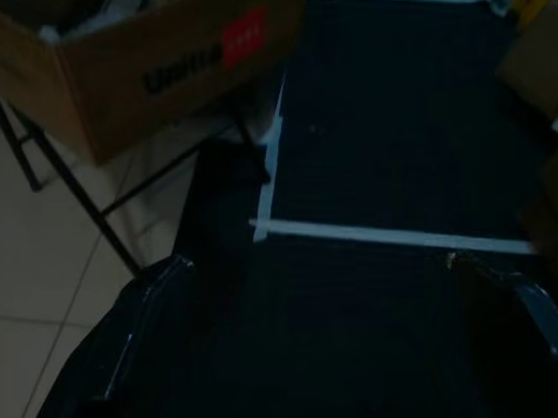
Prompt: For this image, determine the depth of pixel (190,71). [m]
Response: 0.642 m, roughly.

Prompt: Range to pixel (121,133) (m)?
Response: 0.606 m or so.

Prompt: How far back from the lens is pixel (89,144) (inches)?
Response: 22.7 in or so.

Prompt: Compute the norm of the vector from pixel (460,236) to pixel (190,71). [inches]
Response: About 28.3 in apart.

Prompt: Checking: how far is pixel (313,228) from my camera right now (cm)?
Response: 103.3 cm or so.

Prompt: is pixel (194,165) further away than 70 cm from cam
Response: yes

